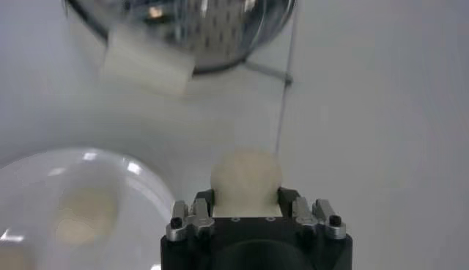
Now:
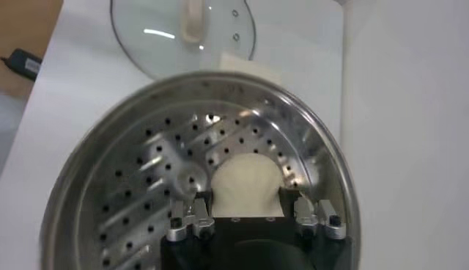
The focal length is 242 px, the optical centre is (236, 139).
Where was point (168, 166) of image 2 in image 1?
out of view
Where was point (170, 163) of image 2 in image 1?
out of view
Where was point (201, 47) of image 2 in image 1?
out of view
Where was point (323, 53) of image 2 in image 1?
out of view
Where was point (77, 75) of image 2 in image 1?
out of view
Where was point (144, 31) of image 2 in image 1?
out of view
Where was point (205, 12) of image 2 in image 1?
out of view
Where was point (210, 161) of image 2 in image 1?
out of view
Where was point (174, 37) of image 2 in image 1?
out of view
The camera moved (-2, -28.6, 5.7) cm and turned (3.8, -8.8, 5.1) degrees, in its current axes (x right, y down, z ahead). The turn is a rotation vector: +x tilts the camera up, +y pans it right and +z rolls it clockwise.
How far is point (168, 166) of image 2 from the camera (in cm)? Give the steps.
Match in image 1: out of view, so can't triangulate
Depth ≈ 27.5 cm
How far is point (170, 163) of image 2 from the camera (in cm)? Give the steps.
Match in image 1: out of view, so can't triangulate
Depth ≈ 27.7 cm
